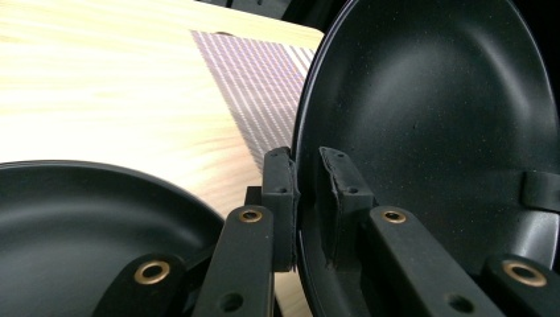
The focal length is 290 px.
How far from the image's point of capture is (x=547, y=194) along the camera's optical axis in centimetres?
18.7

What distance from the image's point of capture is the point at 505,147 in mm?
188

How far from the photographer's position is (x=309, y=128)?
11.5 cm

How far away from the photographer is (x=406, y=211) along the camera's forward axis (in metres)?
0.07

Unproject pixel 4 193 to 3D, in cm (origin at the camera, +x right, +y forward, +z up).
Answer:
(-12.9, 13.3, -1.6)

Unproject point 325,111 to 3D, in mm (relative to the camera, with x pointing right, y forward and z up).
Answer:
(20, 124, 20)

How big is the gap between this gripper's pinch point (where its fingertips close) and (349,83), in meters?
0.05

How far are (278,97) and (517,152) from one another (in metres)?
0.24

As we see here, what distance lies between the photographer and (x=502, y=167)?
0.19 meters

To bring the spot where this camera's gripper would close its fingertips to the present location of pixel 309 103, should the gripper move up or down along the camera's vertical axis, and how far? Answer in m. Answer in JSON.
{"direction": "up", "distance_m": 0.029}

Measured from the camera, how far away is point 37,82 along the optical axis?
209 mm

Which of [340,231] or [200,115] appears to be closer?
[340,231]

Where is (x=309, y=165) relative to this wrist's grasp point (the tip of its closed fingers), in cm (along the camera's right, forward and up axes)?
(0.2, 0.0, 0.5)

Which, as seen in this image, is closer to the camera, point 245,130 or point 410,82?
point 410,82

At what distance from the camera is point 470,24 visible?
6.63 inches

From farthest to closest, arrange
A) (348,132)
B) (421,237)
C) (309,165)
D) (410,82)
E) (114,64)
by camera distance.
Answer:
(114,64) → (410,82) → (348,132) → (309,165) → (421,237)

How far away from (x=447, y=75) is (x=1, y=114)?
0.925 feet

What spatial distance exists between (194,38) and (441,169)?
294 mm

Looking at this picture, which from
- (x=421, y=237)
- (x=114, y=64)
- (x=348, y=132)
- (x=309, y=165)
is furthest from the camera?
(x=114, y=64)

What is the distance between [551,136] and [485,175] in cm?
5.9

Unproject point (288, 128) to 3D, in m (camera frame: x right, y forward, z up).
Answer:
(0.010, 0.329, 0.034)

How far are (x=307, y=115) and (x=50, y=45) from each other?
0.797ft

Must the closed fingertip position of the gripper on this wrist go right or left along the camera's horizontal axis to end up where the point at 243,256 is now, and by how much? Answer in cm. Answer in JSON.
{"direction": "left", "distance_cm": 1.7}

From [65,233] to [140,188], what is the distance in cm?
4.3

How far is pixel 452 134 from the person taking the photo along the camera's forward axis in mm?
175

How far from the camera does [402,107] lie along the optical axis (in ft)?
0.53
